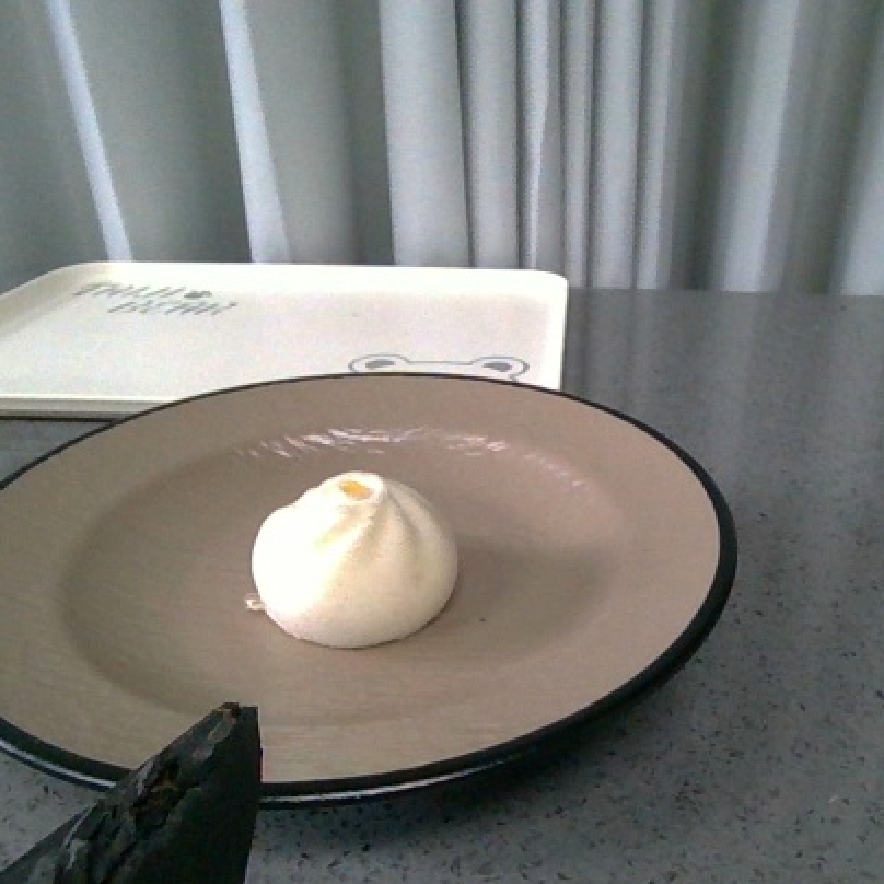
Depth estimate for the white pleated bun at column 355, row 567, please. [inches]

The camera is 9.0 in from the white pleated bun at column 355, row 567.

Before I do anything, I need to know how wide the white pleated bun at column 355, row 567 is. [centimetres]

Maybe 5.4 cm.

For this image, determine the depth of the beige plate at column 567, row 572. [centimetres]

I'd say 26.8 cm.

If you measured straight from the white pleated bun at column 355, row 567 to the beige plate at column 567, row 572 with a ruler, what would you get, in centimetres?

Straight line: 7.0 cm.

